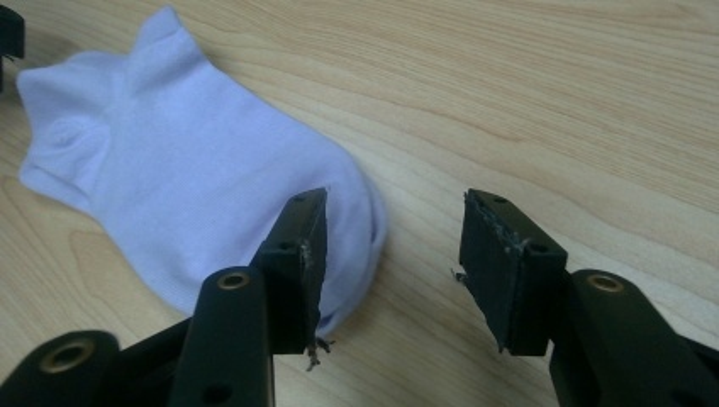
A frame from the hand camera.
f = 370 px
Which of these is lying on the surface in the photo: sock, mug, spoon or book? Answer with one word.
Sock
How far are the sock at (195, 168) and point (134, 75) from each other? Give it in mm. Tell me briefly.
Approximately 58 mm.
Looking at this photo, what's the depth of point (134, 75)? Give it in mm. Answer in a sentence.
Its depth is about 167 mm.
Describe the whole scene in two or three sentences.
A pale, white or light lavender ankle sock lies flat on a light wood-grain surface. The two black jaws of a gripper reach in from the bottom of the view, with the left one over the end of the sock and the right one over bare wood. Part of another dark object shows at the upper left edge.
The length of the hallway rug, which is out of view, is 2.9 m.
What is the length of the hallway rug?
2.9 m
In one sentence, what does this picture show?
It shows an open black gripper above a pale ankle sock on a light wood-grain surface.
Depth reading at point (287, 190)? Give it in mm. Tell me briefly.
Roughly 133 mm.
